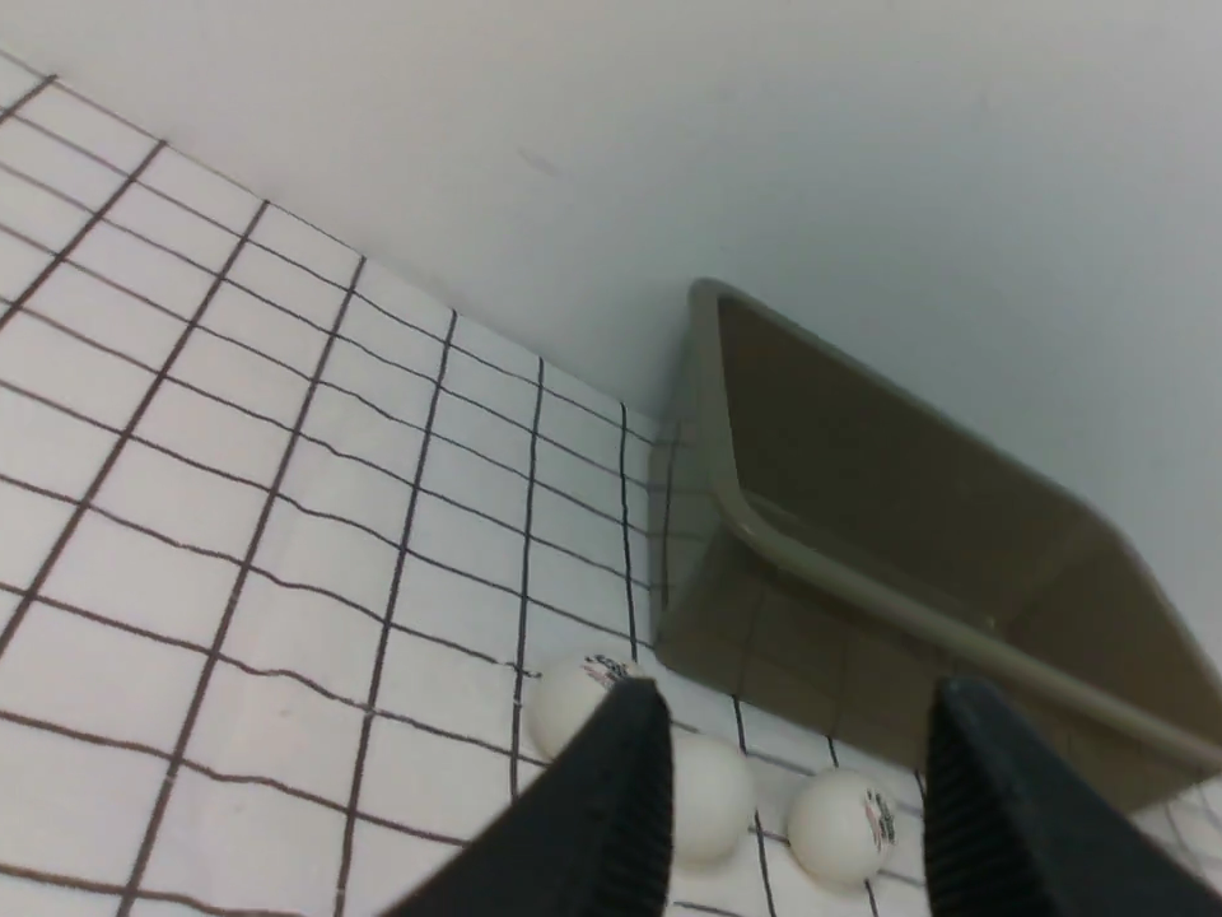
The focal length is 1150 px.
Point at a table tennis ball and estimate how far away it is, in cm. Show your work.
Position in the image: (843, 813)
Opposite edges: (787, 827), (895, 827)
Apparent span = 895 - 787 = 108 px
Real span ≈ 3.7 cm
Distance from the camera = focal length · real span / apparent span = 1150 · 3.7 / 108 = 39.4 cm
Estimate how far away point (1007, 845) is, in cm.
8.6
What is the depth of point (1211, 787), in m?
0.687
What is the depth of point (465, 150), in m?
0.536
